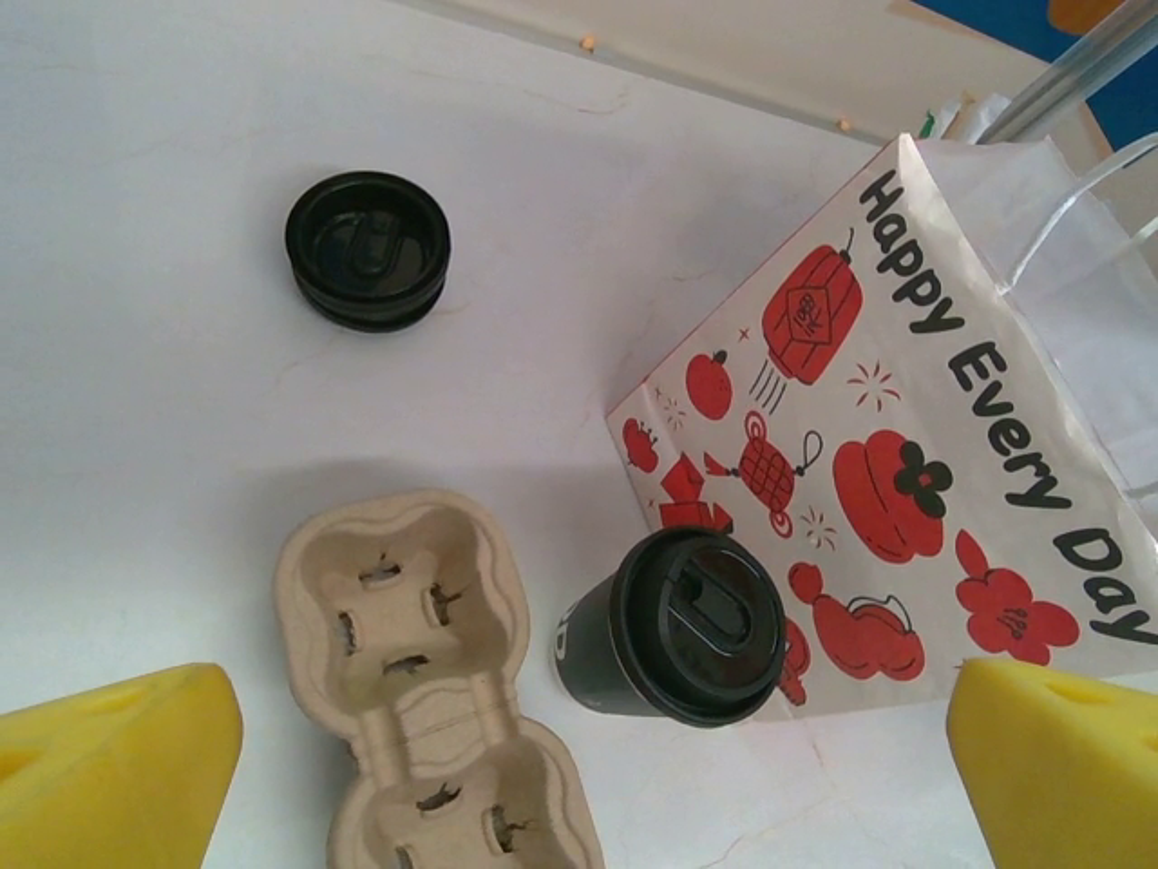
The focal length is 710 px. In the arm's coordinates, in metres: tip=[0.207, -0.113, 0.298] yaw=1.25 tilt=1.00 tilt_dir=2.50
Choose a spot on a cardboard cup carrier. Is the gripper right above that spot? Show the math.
Cardboard cup carrier: at (426, 706)
Where the gripper would land: (313, 772)
Offset right in the image ≈ 0.035 m
Offset up in the image ≈ 0.024 m
Image right, in the arm's axes = (cos(yaw), sin(yaw)) = (cos(1.25), sin(1.25)) = (0.315, 0.949)
Image up, in the arm's axes = (-sin(yaw), cos(yaw)) = (-0.949, 0.315)
Move = offset right * image right + offset up * image up = 0.035 * (0.315, 0.949) + 0.024 * (-0.949, 0.315) = (-0.012, 0.041) m
Target = tip + move = (0.207, -0.113) + (-0.012, 0.041) = (0.195, -0.072) m
Distance to move = sqrt((-0.012)^2 + 0.041^2) = 0.043 m
Lined up (within 0.02 m)? 0.043 >= 0.02, so no
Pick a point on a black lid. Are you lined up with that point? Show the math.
Black lid: at (697, 625)
Where the gripper would land: (313, 772)
Offset right in the image ≈ 0.132 m
Offset up in the image ≈ 0.054 m
Image right, in the arm's axes = (cos(yaw), sin(yaw)) = (cos(1.25), sin(1.25)) = (0.315, 0.949)
Image up, in the arm's axes = (-sin(yaw), cos(yaw)) = (-0.949, 0.315)
Move = offset right * image right + offset up * image up = 0.132 * (0.315, 0.949) + 0.054 * (-0.949, 0.315) = (-0.010, 0.142) m
Target = tip + move = (0.207, -0.113) + (-0.010, 0.142) = (0.197, 0.029) m
Distance to move = sqrt((-0.010)^2 + 0.142^2) = 0.142 m
Lined up (within 0.02 m)? 0.142 >= 0.02, so no
